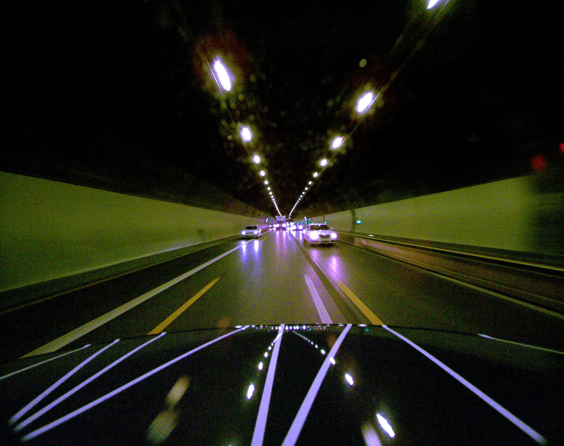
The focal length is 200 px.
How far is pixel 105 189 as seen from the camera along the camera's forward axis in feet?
25.2

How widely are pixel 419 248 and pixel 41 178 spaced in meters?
15.8

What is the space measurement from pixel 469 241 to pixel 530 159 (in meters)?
4.31

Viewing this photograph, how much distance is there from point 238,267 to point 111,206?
231 inches

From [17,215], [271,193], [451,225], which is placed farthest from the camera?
[271,193]

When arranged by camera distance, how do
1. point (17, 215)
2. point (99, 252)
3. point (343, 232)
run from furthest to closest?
point (343, 232)
point (99, 252)
point (17, 215)

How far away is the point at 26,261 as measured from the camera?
548 cm

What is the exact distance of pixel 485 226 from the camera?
30.9ft

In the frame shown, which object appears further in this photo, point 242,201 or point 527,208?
point 242,201

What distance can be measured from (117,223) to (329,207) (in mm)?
33621

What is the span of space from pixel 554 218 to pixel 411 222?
25.9 ft

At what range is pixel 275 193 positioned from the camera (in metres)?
40.6

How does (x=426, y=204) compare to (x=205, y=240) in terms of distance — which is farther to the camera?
(x=205, y=240)

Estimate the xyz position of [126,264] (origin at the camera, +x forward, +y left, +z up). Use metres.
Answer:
(8.61, 6.79, -1.73)

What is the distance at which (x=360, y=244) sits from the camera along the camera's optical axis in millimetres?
10936

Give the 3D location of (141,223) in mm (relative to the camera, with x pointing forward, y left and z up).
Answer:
(9994, 7156, 85)

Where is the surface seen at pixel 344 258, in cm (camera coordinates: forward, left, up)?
(890, -275, -148)

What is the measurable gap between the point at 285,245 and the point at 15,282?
38.4 feet

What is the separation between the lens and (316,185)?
30.5 metres

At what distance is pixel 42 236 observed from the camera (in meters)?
5.93

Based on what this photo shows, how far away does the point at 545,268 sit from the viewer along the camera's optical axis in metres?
6.10

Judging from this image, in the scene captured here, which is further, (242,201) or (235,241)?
(242,201)

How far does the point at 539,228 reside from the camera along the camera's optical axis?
7445mm
